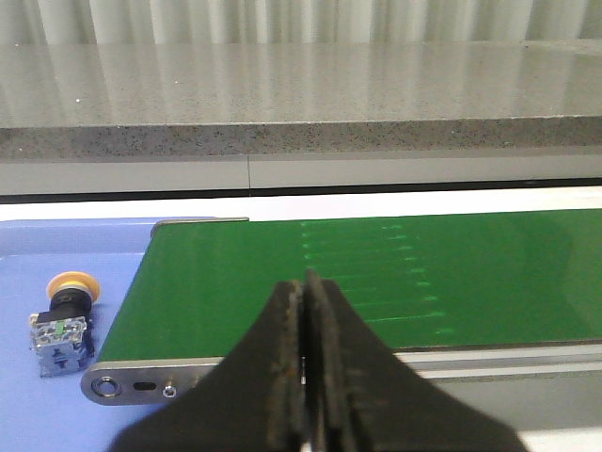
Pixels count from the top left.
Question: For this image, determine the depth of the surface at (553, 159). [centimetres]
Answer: 59.0 centimetres

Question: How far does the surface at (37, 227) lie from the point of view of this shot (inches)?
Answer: 17.8 inches

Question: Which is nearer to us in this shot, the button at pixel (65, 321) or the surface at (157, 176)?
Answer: The button at pixel (65, 321)

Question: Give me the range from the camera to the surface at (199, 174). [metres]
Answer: 0.572 metres

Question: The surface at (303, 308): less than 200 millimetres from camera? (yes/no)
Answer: Yes

